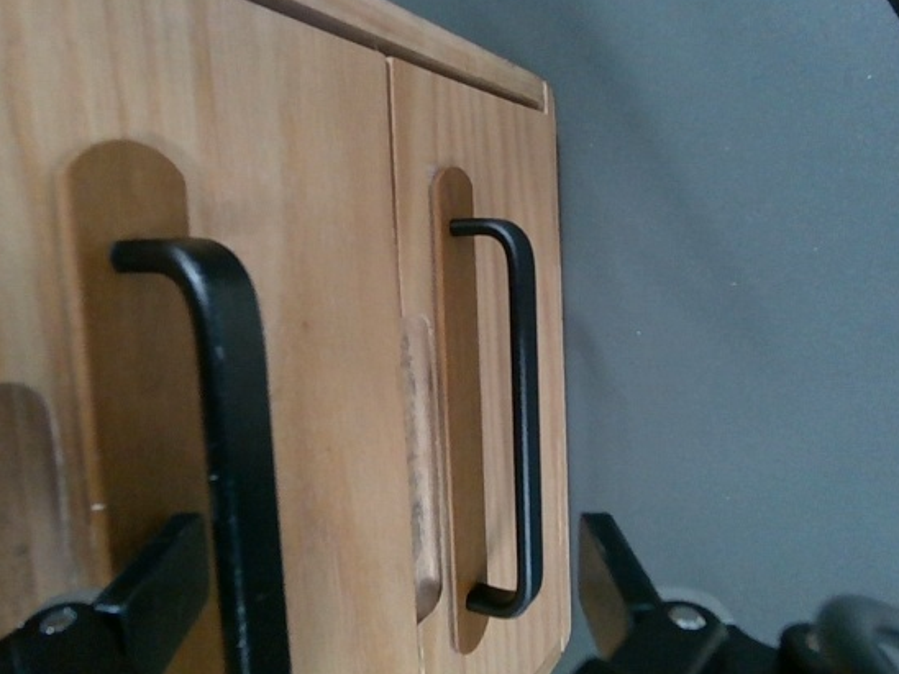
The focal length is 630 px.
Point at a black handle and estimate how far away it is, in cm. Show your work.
Location: (209, 274)
Opposite edges: (173, 239), (290, 668)
Apparent size = sqrt((290 - 173)^2 + (668 - 239)^2) = 445 px
Real size: about 9.2 cm
Distance = focal length * real size / apparent size = 630 * 9.2 / 445 = 13.0 cm
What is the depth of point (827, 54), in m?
0.286
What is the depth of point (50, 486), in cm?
12.6
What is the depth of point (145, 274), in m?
0.140
